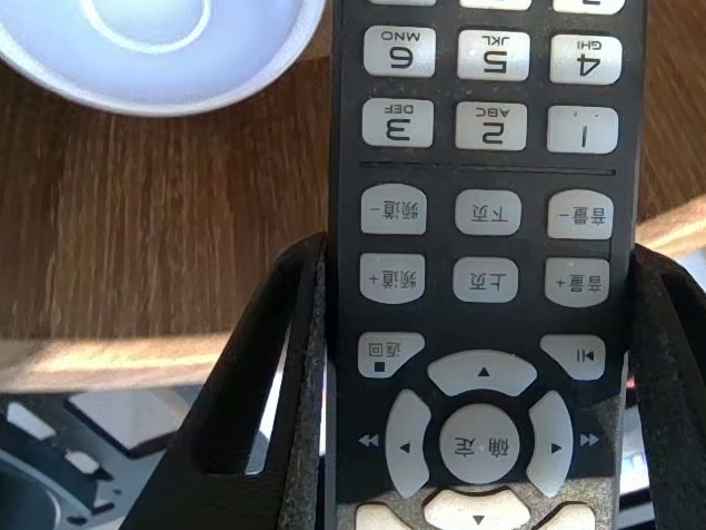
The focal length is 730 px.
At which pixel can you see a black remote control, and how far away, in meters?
(484, 153), 0.109 meters

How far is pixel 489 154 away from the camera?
0.109 meters

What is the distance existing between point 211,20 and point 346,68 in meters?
0.067

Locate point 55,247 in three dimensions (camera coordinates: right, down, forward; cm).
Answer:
(-7.7, -0.4, 19.8)

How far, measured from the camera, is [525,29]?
0.354 ft

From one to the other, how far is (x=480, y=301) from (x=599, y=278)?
0.73 inches

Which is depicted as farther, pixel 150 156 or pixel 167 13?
pixel 150 156

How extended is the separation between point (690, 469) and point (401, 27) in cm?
7.3

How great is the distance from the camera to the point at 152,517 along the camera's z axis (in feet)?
0.236

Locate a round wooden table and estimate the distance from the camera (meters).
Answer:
(40, 243), 0.198 meters

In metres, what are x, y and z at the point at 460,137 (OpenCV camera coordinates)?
(0.016, -0.019, 0.110)

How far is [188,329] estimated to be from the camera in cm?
19.2

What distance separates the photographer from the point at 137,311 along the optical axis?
0.193 metres

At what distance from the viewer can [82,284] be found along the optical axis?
194mm

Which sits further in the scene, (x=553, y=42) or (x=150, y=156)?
(x=150, y=156)

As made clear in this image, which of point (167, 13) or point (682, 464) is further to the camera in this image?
point (167, 13)

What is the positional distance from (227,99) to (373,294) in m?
0.094

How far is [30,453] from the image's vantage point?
1.255 feet

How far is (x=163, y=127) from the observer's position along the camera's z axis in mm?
232
